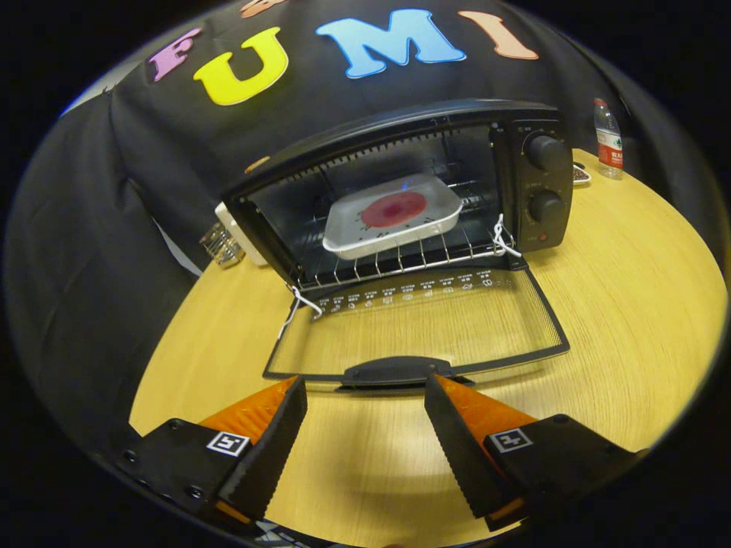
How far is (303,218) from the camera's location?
330 millimetres

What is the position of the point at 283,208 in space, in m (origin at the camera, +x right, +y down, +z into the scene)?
(-0.098, -0.091, 0.280)

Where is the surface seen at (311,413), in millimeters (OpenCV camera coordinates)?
(-52, 152, 200)

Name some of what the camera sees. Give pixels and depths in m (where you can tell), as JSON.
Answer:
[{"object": "oven door", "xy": [409, 320], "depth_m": 0.244}, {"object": "water bottle", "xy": [608, 141]}, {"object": "wire rack", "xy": [400, 259]}, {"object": "wooden table", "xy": [636, 304]}, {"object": "tray", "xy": [392, 216], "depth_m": 0.256}, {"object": "toaster oven", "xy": [409, 190], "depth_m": 0.286}]

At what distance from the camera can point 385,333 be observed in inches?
9.56

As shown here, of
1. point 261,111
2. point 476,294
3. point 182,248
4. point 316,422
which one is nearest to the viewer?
point 316,422

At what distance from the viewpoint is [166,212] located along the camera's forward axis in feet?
2.27

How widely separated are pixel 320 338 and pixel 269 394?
154 mm

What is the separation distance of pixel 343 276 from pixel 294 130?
22.17 inches

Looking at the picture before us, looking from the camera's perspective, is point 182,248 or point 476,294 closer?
point 476,294

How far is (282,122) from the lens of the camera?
1.760ft

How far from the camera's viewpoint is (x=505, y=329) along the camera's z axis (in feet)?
0.65

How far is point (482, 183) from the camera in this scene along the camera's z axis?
0.24 metres

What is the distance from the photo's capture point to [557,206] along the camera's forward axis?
0.564ft

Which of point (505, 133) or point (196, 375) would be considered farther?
point (196, 375)

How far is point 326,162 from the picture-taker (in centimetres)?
18.6

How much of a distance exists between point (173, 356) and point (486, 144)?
0.62 m

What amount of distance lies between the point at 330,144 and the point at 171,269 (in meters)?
0.89
